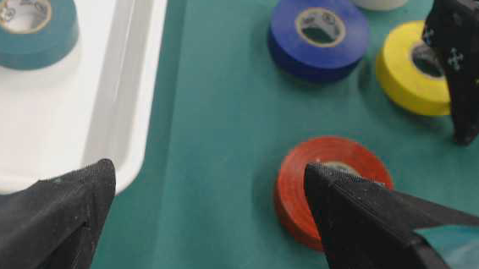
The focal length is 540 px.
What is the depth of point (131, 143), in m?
0.310
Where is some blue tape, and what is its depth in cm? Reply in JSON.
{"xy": [39, 49], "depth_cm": 35.6}
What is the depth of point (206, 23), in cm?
40.9
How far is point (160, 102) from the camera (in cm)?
37.1
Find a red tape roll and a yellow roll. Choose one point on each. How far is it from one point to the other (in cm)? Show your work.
Red tape roll: at (340, 153), depth ≈ 34.5 cm
Yellow roll: at (421, 92), depth ≈ 37.5 cm
Offset in the image plane ≈ 7.7 cm
Depth offset = 37.5 − 34.5 = 3.0 cm
Total distance = √(offset in the image plane² + depth offset²) = √(7.7² + 3.0²) = 8.3 cm
